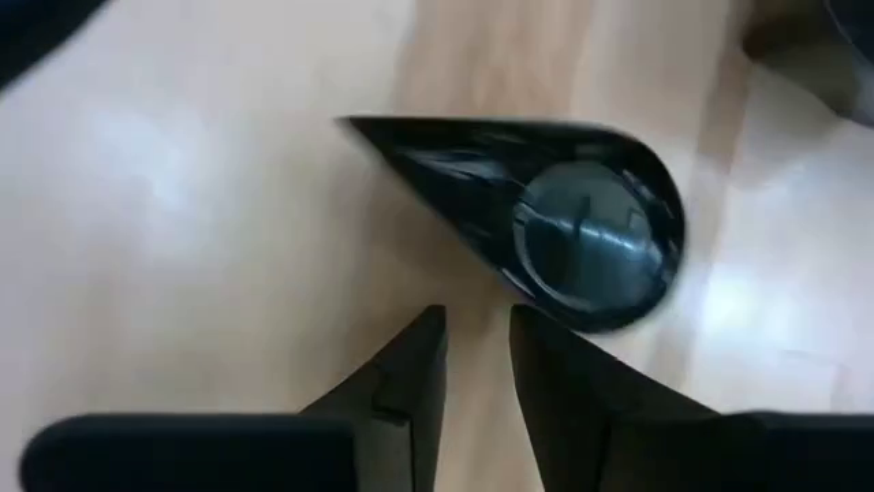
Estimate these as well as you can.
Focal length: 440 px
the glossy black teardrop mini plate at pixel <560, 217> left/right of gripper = Right.
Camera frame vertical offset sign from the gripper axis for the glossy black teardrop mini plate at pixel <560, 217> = Up.
